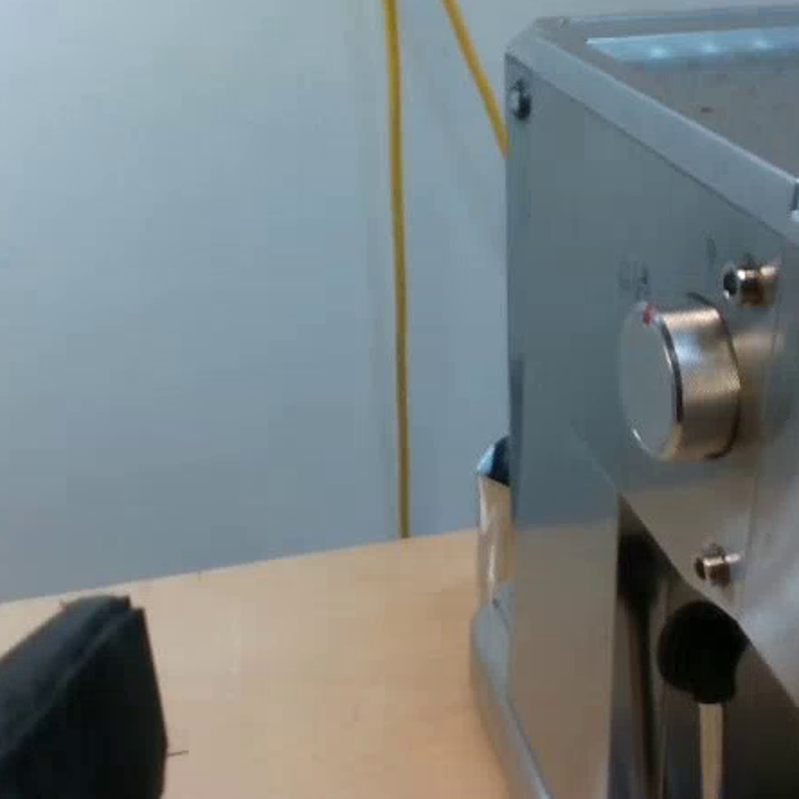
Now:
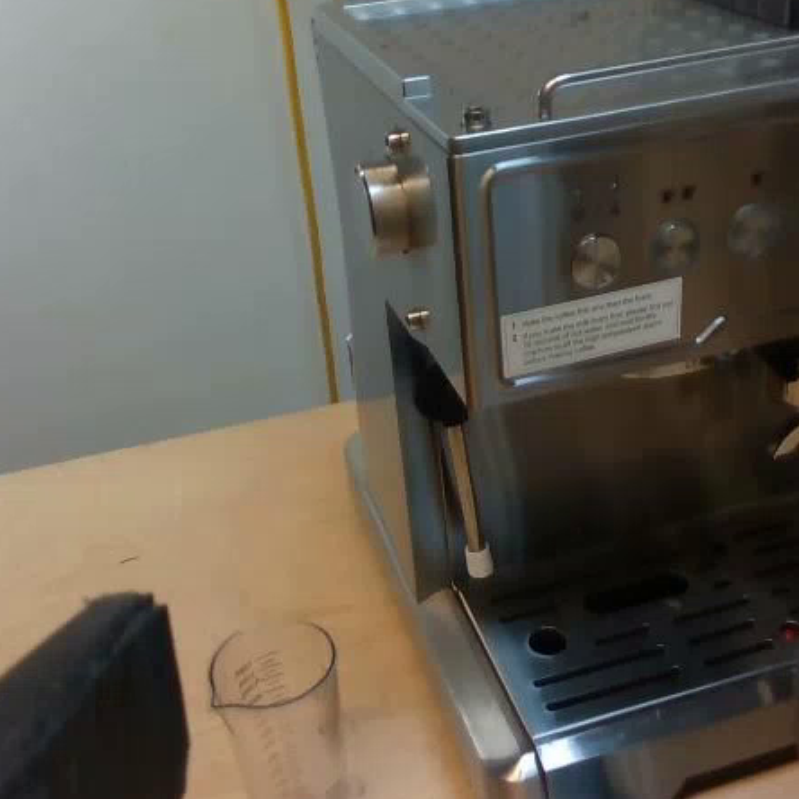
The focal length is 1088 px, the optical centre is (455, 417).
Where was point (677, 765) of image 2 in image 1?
out of view
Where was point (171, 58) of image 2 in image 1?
[261, 88]
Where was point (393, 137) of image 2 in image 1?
[744, 275]
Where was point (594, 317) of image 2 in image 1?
out of view
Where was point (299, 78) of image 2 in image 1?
[403, 122]
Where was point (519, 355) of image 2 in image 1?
out of view
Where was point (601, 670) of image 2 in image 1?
out of view
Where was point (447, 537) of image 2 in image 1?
out of view
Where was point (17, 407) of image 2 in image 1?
[42, 469]
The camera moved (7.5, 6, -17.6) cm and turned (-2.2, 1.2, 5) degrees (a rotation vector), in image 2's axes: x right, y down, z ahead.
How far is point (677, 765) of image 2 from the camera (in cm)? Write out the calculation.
Same point in image 1: out of view, so can't triangulate
Estimated depth ≈ 49.0 cm
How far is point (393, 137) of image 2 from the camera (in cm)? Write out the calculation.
Same point in image 1: (744, 275)
Lens distortion: small
With the camera's turn undone = (744, 275) rotated by (2.2, -1.2, -5) degrees = (706, 209)
Parallax in x = 706 - 393 = 313 px
Pixels from centre = 706 - 455 = 251 px
Depth = (focal length * move right - pixels from centre * move ahead) / parallax = (1088 * 7.5 - 251 * (-17.6)) / 313 = (8160 - (-4417.6)) / 313 = 12577.6 / 313 = 40.2 cm
